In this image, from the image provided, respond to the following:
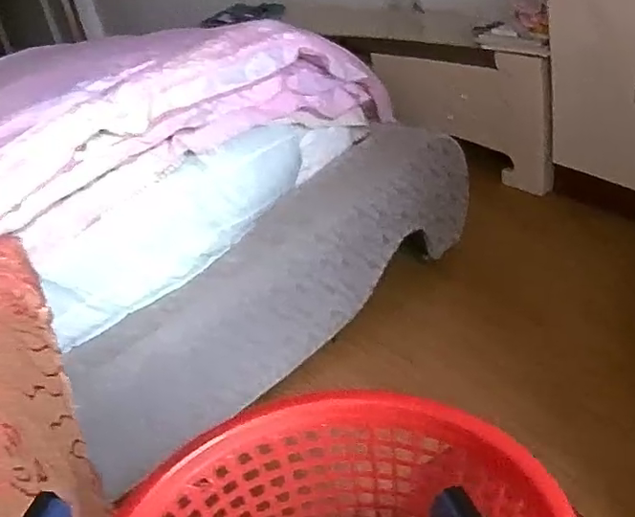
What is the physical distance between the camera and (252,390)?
1.001m

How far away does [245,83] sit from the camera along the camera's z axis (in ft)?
3.224

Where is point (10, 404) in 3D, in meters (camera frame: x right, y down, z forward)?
(-0.152, 0.069, 0.257)

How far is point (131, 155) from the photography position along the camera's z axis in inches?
34.31

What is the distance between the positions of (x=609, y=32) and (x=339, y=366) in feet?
3.129

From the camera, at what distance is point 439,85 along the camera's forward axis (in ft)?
5.205

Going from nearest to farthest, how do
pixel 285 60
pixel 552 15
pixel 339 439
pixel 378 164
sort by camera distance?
pixel 339 439
pixel 285 60
pixel 378 164
pixel 552 15

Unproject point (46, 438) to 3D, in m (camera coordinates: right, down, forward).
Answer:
(-0.140, 0.090, 0.272)

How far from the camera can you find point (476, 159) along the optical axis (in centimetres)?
174.2

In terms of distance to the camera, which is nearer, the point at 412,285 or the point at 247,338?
the point at 247,338

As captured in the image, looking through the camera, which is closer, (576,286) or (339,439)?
(339,439)

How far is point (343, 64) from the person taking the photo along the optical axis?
1127mm

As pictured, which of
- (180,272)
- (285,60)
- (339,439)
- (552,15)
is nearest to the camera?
(339,439)

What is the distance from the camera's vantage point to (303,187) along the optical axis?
1.074 m

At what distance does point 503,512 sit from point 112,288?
2.425ft

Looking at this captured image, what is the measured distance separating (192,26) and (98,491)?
323.0 cm

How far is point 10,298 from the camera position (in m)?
0.354

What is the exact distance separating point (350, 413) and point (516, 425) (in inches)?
28.44

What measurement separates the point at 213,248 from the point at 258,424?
70.8 cm

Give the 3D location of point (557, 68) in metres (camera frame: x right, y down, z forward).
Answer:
(0.582, -0.473, 1.298)

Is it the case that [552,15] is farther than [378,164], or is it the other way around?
[552,15]

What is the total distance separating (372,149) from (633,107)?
640 mm

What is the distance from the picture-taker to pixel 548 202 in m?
1.467
